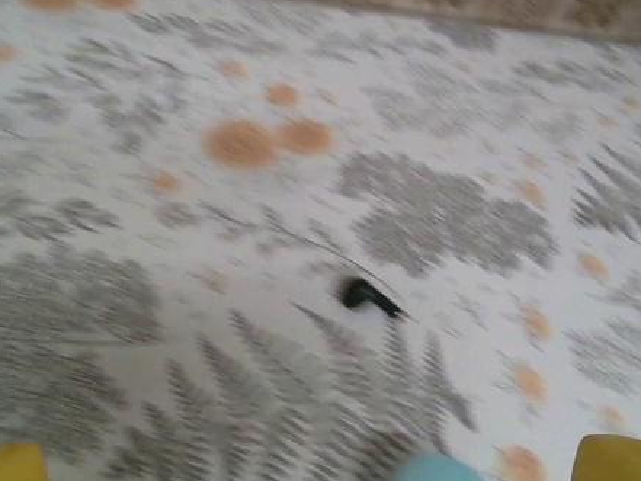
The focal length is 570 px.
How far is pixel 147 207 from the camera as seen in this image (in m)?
0.29

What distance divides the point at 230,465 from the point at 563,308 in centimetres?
19.2

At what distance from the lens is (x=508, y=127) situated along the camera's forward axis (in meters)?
0.39

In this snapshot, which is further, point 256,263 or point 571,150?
point 571,150

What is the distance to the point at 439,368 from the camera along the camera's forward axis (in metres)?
0.27

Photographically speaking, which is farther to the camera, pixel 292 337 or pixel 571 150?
pixel 571 150

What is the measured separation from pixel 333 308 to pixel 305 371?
0.04 metres

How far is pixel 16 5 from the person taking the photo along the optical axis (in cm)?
36.7

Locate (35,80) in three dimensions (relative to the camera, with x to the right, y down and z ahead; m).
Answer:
(-0.168, -0.094, 0.329)

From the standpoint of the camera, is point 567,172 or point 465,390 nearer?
point 465,390

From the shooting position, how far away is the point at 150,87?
1.128 feet

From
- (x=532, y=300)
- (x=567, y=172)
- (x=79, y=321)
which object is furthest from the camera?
(x=567, y=172)

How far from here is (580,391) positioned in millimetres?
275

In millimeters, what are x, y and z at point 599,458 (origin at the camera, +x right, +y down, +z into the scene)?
(43, 34, 87)

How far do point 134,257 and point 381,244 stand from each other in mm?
127

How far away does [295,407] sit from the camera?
0.24 m

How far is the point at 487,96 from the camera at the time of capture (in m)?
0.41

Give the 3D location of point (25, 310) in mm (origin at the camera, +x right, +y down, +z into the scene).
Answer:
(-130, 31, 243)

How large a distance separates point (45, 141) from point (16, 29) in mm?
103

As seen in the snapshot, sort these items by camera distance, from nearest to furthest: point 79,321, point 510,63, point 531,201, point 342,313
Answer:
point 79,321, point 342,313, point 531,201, point 510,63

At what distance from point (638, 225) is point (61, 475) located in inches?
13.57

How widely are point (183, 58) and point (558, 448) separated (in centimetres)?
30.9

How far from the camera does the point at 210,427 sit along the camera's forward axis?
0.23 m
